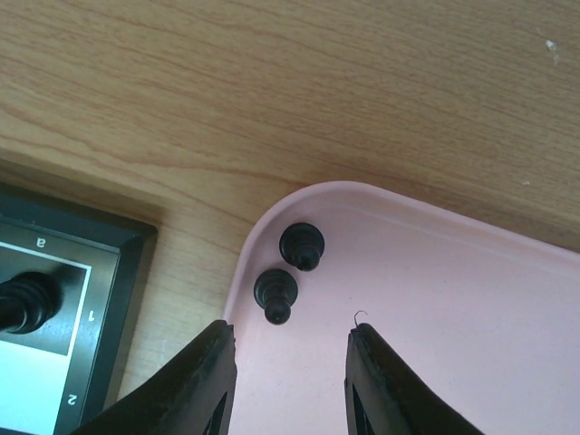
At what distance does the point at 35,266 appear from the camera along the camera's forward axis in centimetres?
11.0

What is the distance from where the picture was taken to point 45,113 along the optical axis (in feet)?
0.388

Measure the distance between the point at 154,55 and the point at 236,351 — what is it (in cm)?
10.7

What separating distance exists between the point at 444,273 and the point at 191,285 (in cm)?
9.4

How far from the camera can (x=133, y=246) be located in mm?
112

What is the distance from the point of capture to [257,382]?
135mm

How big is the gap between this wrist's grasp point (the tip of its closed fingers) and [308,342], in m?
0.041

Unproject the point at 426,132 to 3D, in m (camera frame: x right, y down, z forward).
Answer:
(0.048, -0.030, 0.125)

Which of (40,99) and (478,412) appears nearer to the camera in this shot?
(40,99)

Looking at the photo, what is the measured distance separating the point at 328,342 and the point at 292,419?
35 millimetres

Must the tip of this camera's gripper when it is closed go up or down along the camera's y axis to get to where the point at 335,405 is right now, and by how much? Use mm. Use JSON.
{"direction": "down", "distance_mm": 40}

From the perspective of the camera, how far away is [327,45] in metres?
0.119

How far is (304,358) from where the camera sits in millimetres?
135

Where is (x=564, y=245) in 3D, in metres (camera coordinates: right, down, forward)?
(0.105, 0.011, 0.135)

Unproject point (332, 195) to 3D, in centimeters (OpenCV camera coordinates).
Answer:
(1.4, -0.7, 11.8)

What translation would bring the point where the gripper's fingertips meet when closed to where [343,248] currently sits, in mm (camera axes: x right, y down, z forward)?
(18, -22, 32)

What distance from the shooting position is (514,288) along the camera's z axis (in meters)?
0.134

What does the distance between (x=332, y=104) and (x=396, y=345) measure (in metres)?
0.093

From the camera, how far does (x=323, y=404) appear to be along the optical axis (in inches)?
5.45

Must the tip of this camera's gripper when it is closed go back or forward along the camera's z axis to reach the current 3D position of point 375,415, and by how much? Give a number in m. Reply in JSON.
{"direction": "back", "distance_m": 0.023}

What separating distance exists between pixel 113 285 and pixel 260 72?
0.277 feet

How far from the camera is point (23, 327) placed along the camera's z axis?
10.5 cm

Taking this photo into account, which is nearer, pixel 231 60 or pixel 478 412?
pixel 231 60

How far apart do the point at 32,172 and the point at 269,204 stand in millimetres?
83

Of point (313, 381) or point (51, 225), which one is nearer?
point (51, 225)
